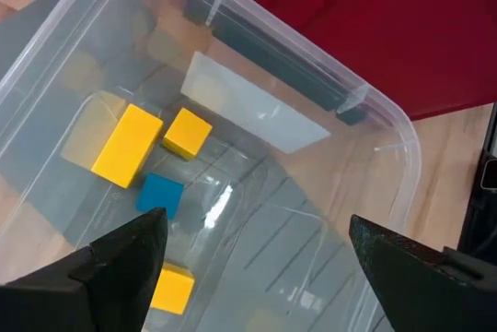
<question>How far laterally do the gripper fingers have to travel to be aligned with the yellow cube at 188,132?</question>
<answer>4.5cm to the left, roughly.</answer>
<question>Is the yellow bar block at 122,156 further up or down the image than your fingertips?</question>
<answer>In the image, the yellow bar block at 122,156 appears further up.</answer>
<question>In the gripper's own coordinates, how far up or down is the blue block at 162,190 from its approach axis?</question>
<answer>It's 4.9cm down in the gripper's frame.</answer>
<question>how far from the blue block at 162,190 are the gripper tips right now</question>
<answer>Looks like 16.0cm.</answer>
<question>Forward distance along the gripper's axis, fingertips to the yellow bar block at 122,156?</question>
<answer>About 12.4cm.</answer>
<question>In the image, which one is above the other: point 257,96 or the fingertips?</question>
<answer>In the image, point 257,96 is above the fingertips.</answer>
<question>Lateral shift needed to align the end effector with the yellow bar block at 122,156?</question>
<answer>Around 9.3cm to the left.</answer>
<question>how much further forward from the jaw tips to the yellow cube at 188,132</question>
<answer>Estimated 14.7cm.</answer>
